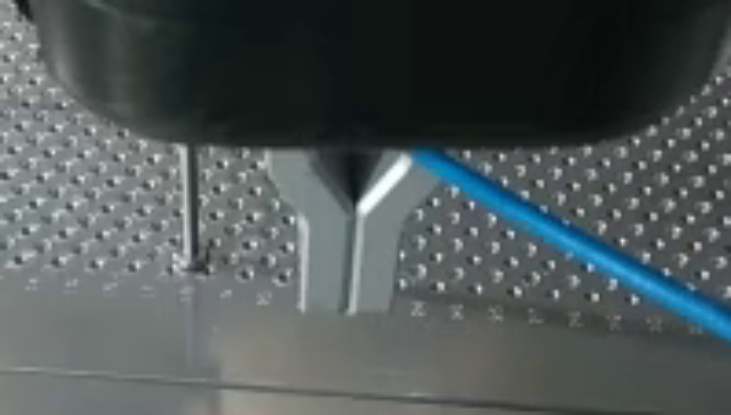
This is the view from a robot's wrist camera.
depth reading for pixel (78,130): 64 cm
pixel (604,229) depth from viewpoint: 63 cm
distance camera to pixel (93,211): 60 cm
pixel (483,291) depth estimate: 59 cm
which nearer pixel (189,339) vs pixel (596,170): pixel (189,339)
range to pixel (9,203): 60 cm
